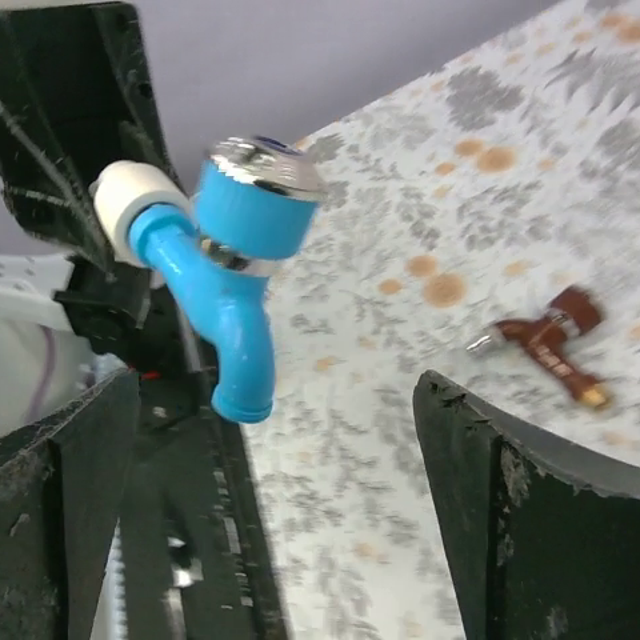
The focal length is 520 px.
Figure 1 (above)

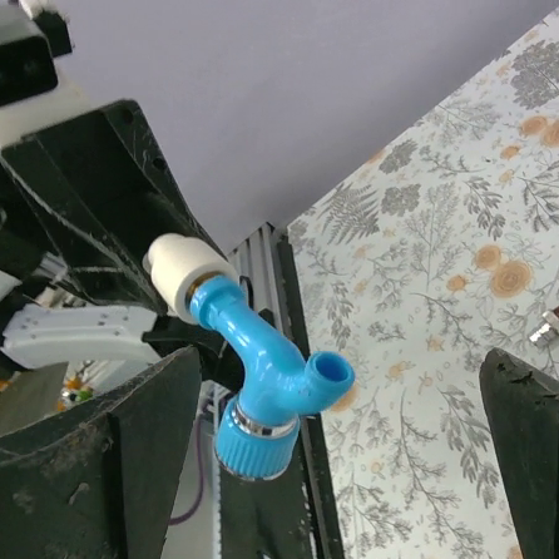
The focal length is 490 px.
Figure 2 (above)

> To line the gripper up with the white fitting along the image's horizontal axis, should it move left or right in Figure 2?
left
